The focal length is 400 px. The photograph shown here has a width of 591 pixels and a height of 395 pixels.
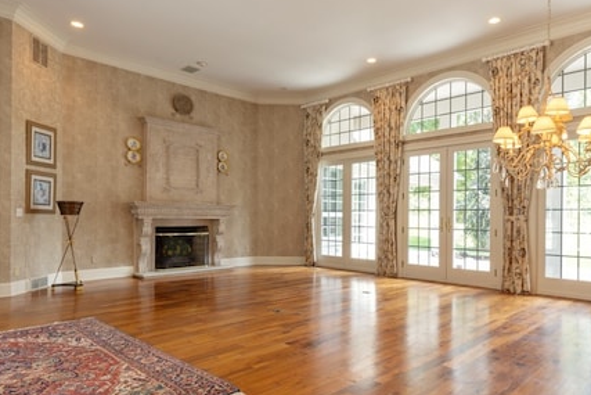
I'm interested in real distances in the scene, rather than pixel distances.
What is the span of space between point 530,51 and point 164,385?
6.39 m

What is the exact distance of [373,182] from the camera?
27.5 ft

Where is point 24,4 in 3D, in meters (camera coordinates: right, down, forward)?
(-3.68, -2.62, 5.82)

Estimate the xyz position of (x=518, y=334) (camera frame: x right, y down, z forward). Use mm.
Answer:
(2218, 1363, 3847)

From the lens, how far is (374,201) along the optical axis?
27.3ft

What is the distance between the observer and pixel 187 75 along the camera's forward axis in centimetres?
843

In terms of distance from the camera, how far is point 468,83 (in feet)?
22.4

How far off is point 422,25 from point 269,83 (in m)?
3.79

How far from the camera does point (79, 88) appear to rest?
7256 millimetres

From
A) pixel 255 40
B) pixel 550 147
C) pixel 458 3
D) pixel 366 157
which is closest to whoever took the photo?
pixel 550 147

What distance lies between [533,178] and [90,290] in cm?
684

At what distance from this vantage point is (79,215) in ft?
23.5

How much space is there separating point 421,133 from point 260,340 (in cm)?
512

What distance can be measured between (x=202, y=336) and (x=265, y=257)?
5.65 meters

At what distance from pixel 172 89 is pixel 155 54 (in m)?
1.07

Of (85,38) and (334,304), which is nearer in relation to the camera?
(334,304)

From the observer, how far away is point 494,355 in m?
3.28

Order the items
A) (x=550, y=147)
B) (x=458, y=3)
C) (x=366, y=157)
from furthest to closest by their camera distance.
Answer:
1. (x=366, y=157)
2. (x=458, y=3)
3. (x=550, y=147)

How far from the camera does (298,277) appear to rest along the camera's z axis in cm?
750

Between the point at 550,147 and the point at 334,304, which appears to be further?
the point at 334,304

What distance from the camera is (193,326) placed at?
4.28m

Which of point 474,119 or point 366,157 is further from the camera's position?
point 366,157

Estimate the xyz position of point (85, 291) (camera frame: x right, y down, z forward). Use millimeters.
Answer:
(-3135, 1418, 6204)
